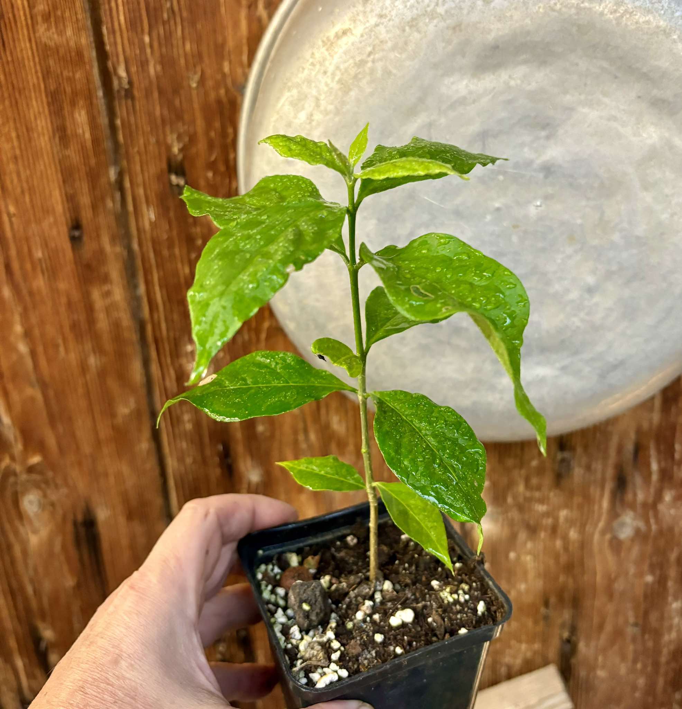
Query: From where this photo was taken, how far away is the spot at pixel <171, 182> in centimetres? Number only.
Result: 41.4
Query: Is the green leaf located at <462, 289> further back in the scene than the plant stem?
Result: No.
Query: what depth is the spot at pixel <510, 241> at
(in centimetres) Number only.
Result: 38.4
